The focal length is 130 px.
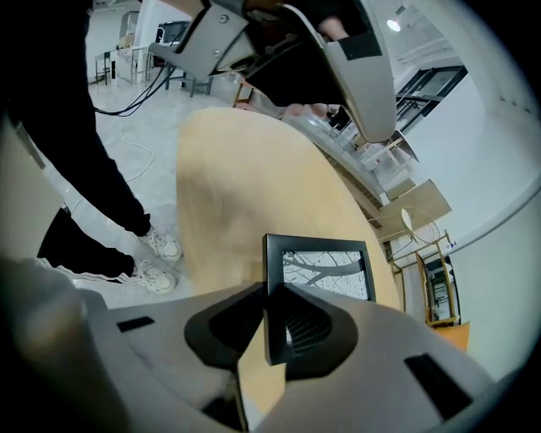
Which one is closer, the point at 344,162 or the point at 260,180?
the point at 260,180

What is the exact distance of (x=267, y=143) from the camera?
0.322 m

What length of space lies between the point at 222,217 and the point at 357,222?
37.4cm

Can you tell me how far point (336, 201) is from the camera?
34.0 cm

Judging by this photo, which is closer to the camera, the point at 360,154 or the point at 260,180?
the point at 260,180

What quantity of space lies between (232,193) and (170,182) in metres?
0.745

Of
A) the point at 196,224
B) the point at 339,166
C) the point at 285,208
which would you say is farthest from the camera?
the point at 339,166

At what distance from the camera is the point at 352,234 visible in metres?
0.306

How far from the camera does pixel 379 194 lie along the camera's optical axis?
175.1 cm

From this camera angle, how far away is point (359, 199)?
56.02 inches

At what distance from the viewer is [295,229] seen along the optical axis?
0.733 feet

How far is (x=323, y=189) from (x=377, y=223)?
1.708 meters

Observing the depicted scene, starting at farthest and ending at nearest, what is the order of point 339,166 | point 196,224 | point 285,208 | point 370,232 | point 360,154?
point 360,154 > point 339,166 > point 370,232 > point 285,208 > point 196,224

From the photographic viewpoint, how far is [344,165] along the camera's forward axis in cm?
146.3

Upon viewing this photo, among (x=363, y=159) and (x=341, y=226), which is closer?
(x=341, y=226)

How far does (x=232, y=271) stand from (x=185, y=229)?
81mm

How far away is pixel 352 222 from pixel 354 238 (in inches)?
2.12

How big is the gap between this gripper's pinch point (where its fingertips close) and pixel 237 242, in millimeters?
77

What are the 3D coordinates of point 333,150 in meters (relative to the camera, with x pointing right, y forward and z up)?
(0.842, 1.560, 0.983)

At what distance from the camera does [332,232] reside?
0.890 ft

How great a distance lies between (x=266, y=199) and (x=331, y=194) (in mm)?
220

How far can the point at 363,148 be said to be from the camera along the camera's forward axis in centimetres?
210.4

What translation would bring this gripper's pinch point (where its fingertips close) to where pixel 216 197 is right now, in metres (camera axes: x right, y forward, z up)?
(-0.079, 0.076, 0.087)

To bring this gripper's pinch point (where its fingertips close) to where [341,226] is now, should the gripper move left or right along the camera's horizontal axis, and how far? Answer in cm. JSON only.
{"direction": "right", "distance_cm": 17.7}

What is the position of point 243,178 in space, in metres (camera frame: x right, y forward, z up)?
(-0.054, 0.223, 0.075)

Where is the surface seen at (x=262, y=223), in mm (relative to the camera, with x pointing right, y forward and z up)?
(-17, 198, -6)
